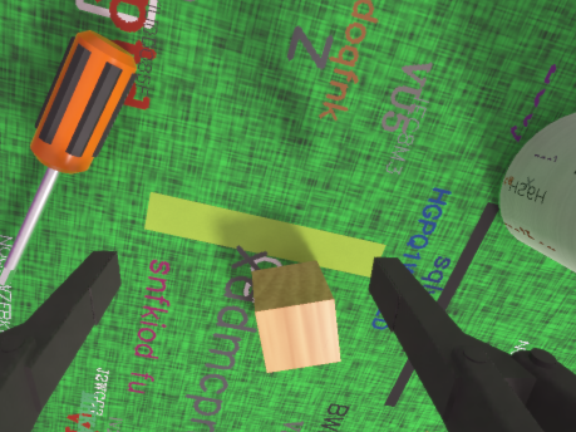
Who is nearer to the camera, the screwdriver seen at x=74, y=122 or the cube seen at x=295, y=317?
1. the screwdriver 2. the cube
1
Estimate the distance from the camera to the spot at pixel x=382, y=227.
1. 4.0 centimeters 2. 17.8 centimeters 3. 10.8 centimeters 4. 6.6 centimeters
2
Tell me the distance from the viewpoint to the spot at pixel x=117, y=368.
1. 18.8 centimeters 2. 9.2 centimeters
1
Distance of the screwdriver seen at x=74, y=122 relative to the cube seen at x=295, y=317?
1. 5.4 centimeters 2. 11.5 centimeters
2
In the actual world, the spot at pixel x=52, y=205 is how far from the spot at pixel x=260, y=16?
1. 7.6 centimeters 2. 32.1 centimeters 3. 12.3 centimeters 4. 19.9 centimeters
3
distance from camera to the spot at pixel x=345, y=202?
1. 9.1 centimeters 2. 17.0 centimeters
2
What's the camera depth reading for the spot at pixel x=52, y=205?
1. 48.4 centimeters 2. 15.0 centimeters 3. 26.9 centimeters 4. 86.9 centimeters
2
